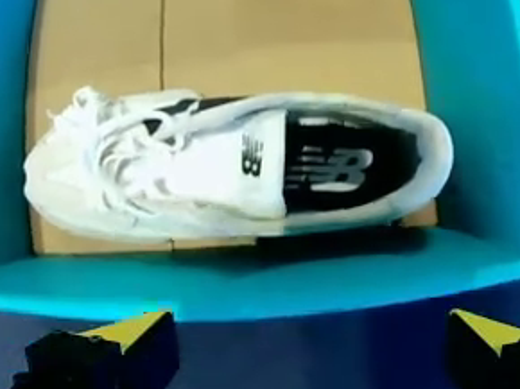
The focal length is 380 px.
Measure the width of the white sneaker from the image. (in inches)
My estimate is 2.8 inches.
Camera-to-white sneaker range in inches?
Close to 7.4 inches.
